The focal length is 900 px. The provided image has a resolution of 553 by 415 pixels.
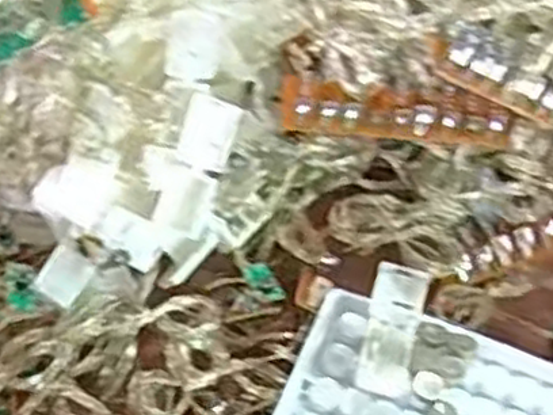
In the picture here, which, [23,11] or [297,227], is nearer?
[23,11]

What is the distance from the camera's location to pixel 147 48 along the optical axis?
1.276 feet

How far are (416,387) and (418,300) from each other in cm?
3.5

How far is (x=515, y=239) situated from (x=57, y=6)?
20.6 cm

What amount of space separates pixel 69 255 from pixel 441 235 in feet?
0.496

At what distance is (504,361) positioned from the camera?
0.345 metres

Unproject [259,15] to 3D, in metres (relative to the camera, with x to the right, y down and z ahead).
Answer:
(-0.008, -0.084, 0.412)

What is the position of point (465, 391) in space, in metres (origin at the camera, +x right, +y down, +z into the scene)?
(0.071, 0.069, 0.336)

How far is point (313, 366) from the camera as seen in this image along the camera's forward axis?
0.342 meters

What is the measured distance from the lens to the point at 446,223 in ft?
1.252

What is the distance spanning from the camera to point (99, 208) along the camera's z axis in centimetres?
36.2

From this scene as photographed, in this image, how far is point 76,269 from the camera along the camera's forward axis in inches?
13.80

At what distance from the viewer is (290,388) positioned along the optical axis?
332 mm

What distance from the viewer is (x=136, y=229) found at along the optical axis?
1.168 feet

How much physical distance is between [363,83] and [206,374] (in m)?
0.129

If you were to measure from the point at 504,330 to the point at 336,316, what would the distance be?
74 mm

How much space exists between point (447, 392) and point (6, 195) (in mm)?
200

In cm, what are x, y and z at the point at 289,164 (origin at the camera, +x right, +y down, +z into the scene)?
(0.5, -1.8, 38.7)

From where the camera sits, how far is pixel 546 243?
0.386 meters
